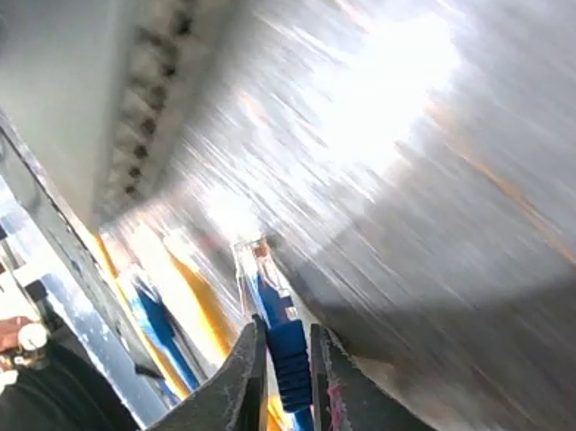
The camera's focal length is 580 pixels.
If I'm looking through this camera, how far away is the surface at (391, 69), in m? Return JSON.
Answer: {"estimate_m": 0.082}
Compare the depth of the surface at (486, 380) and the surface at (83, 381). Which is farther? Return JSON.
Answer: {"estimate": "surface at (83, 381)"}
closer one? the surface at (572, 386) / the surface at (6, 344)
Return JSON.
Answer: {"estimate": "surface at (572, 386)"}
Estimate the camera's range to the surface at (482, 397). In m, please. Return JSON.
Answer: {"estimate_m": 0.106}
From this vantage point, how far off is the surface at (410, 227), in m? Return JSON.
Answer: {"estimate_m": 0.096}
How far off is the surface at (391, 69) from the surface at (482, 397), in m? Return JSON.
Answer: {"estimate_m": 0.064}
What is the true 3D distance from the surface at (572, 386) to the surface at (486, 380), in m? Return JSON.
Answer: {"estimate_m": 0.019}
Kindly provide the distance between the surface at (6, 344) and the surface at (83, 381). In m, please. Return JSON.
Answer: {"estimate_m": 0.130}
